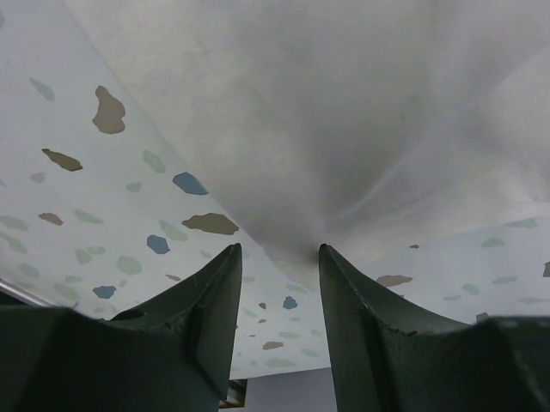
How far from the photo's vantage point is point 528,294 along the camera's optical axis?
0.606 feet

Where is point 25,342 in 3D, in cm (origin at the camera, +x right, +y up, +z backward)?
(-2.5, -1.3, -3.2)

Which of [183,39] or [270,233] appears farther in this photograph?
[270,233]

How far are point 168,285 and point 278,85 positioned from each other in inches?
5.75

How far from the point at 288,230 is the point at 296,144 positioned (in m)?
0.047

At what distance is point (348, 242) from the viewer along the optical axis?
0.159 metres

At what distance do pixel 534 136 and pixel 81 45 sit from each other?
0.497ft

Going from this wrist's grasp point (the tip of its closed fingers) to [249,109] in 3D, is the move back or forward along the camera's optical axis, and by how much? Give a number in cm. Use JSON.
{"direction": "back", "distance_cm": 3.3}

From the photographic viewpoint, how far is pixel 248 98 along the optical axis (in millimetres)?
114

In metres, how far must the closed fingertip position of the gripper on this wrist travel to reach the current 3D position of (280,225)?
0.013

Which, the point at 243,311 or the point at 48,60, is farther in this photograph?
the point at 243,311

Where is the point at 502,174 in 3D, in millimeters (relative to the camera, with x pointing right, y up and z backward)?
(83, 14, -126)

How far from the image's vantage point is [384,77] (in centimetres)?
10.4

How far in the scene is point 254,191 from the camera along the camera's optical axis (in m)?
0.143

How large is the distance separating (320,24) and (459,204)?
0.302ft

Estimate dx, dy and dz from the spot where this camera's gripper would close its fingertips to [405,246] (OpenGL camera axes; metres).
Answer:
(0.060, 0.001, -0.011)

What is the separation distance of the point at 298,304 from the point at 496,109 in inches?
5.88

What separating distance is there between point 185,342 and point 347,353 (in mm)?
43

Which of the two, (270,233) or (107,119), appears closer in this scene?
(107,119)

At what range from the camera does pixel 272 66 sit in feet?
0.346

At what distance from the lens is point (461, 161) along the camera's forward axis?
0.408 feet

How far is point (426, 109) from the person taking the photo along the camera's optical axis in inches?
4.36

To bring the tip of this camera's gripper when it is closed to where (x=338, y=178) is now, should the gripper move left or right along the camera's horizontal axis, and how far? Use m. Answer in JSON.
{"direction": "right", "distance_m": 0.024}

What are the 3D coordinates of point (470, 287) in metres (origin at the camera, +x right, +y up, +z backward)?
(0.103, -0.042, -0.184)

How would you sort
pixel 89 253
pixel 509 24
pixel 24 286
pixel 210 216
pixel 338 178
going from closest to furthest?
pixel 509 24, pixel 338 178, pixel 210 216, pixel 89 253, pixel 24 286

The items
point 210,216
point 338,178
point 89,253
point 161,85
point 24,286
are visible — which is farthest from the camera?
point 24,286

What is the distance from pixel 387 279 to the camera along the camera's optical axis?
184 mm
